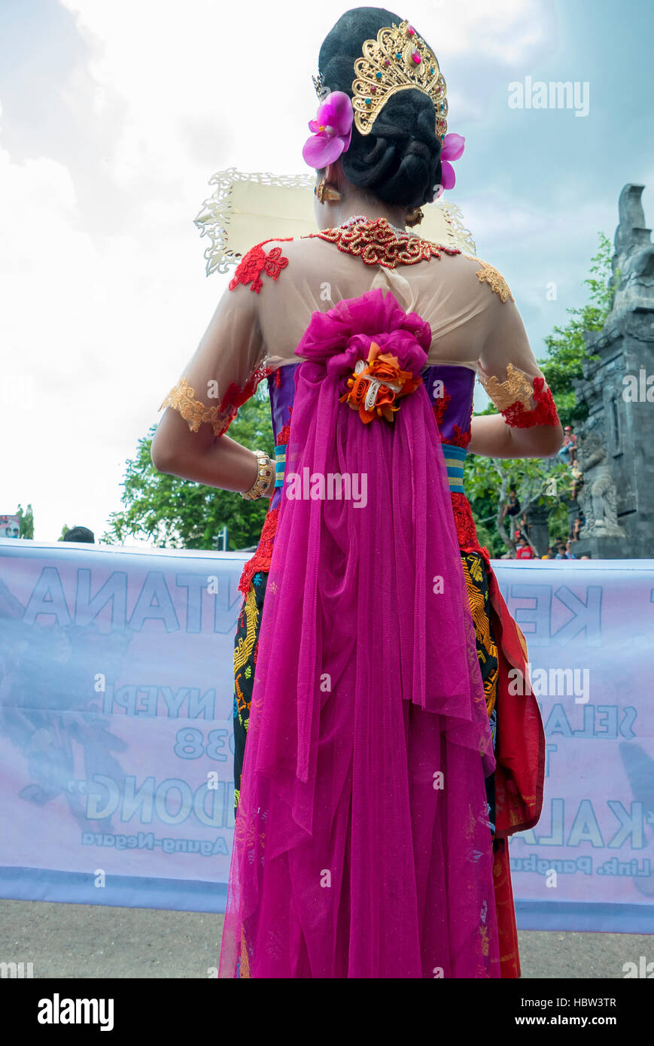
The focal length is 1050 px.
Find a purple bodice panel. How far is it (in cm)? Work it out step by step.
Location: (436, 387)
Opposite edges: (272, 415), (473, 391)
Size in the image = √((473 − 272)² + (415 − 391)²) = 202 px
Physical size ≈ 27.9 cm
Depth = focal length × physical size ÷ size in the image = 1050 × 27.9 ÷ 202 = 145.0 cm
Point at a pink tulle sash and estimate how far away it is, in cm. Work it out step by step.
Location: (366, 697)
Opposite edges: (361, 974), (366, 294)
Size in the image = √((366 − 361)² + (974 − 294)²) = 680 px
Physical size ≈ 84.6 cm
Depth = focal length × physical size ÷ size in the image = 1050 × 84.6 ÷ 680 = 130.6 cm
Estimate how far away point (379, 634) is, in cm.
131.8
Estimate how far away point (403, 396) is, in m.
1.383
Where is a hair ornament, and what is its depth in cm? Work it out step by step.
Location: (396, 75)
Opposite edges: (354, 110), (429, 47)
Size in the image = √((429 − 354)² + (110 − 47)²) = 98 px
Physical size ≈ 13.5 cm
Depth = focal length × physical size ÷ size in the image = 1050 × 13.5 ÷ 98 = 144.6 cm
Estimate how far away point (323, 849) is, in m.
1.283
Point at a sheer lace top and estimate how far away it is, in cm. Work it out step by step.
Location: (334, 278)
Opposite edges: (211, 321), (519, 315)
Size in the image = √((519 − 211)² + (321 − 315)²) = 308 px
Physical size ≈ 41.9 cm
Depth = focal length × physical size ÷ size in the image = 1050 × 41.9 ÷ 308 = 142.8 cm
